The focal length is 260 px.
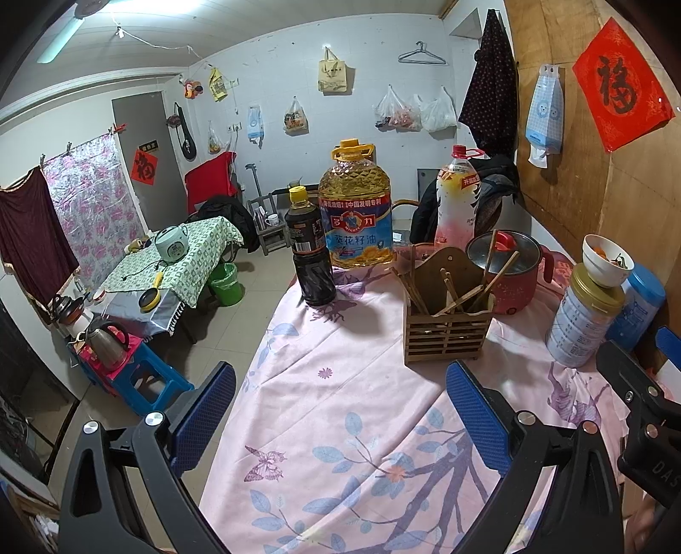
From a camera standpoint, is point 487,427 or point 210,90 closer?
point 487,427

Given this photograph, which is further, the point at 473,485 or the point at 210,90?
the point at 210,90

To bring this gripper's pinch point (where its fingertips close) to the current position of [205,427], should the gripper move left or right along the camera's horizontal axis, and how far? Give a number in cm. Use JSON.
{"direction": "left", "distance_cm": 5.1}

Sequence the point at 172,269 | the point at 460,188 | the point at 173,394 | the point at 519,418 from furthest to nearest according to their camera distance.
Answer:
1. the point at 172,269
2. the point at 173,394
3. the point at 460,188
4. the point at 519,418

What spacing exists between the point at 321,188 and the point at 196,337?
1.56 metres

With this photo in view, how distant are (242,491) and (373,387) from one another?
281mm

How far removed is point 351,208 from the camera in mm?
542

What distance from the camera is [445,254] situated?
381mm

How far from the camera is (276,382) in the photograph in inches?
17.54

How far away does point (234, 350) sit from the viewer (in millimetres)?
1507

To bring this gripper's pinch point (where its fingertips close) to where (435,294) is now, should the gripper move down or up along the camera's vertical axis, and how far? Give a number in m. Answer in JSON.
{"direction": "up", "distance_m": 0.028}

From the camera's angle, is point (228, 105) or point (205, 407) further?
point (228, 105)

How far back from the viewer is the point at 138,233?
189.1 cm

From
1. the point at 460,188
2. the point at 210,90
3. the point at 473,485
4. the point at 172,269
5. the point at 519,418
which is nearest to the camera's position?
the point at 519,418

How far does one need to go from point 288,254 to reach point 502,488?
2.41m

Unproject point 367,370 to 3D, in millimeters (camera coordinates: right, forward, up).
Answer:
(46, 454, -143)

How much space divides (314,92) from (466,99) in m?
1.60

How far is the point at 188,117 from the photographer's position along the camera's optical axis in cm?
208.0

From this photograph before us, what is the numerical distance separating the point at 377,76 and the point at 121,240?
8.910 feet

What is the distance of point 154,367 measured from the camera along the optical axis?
1068mm

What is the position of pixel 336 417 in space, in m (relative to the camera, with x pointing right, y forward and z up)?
(-0.009, 0.387, -0.205)

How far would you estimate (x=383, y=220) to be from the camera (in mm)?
567

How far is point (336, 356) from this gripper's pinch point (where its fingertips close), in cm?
36.9

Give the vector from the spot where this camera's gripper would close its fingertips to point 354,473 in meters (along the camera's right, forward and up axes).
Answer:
(0.019, 0.178, -0.228)

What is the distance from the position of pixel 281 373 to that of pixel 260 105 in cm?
262.0

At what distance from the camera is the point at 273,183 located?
2570 millimetres

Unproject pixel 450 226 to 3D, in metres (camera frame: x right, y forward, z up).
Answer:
(0.254, 0.562, 0.149)
